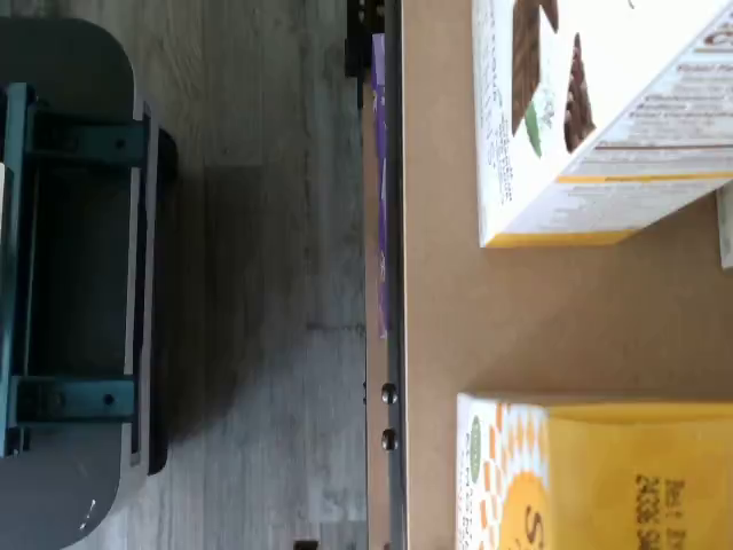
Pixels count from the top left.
Input: Camera-to-point (273, 284) range in millimetres? No need to be exact.
Output: 995
Input: Seen from the camera, which is farther off, point (281, 63) or point (378, 299)?
Output: point (281, 63)
Input: What is the distance between the camera and point (676, 360) in millimetres? No need to be exact.
Output: 266
Input: Could you estimate how far point (513, 274) is from the camera in millimetres? No need to be exact.
Output: 268
Input: Which of these two is further from the camera: point (205, 73), point (411, 81)?
Output: point (205, 73)
